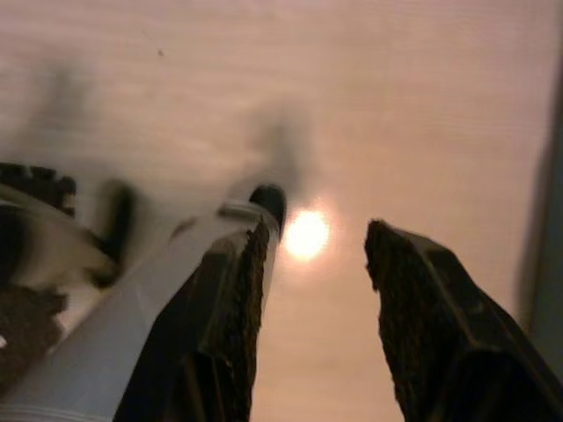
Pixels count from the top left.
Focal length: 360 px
The spot at <358, 184> vs the spot at <18, 256>: is the first one farther from the camera? (yes/no) yes
Depth estimate for the spot at <435, 270>, please. 7.0 cm
Roughly how far is the spot at <18, 256> from the spot at <422, 336> in the actual scene? 36.5 cm
depth from camera for the spot at <350, 170> 61.8 cm
which of the spot at <14, 279> and the spot at <422, 336> does the camera see from farther away the spot at <14, 279>
Estimate the distance from the camera to the spot at <246, 149>. 61.5 cm
Next, the distance between the spot at <358, 184> and the spot at <350, 170>. 2.7 cm
